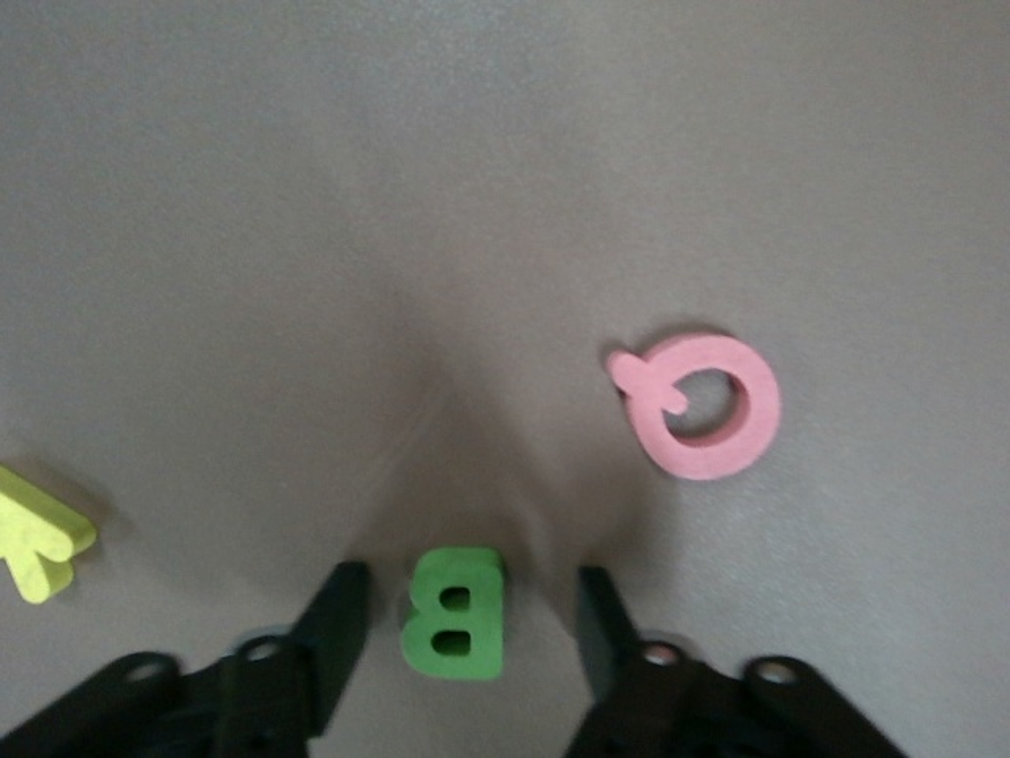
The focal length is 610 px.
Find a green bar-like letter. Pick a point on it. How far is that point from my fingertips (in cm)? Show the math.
Where the fingertips would meet: at (471, 617), depth ≈ 16.4 cm
Green bar-like letter: at (453, 632), depth ≈ 15.0 cm
Forward = object depth − fingertip depth = 15.0 − 16.4 = -1.4 cm
Right of the fingertips ≈ -0.4 cm
Down from the fingertips ≈ -0.2 cm
Distance = √(forward² + right² + down²) = √((-1.4)² + (-0.4)² + (-0.2)²) = 1.5 cm
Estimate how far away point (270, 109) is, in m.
0.131
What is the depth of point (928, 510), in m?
0.141
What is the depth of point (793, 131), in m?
0.127
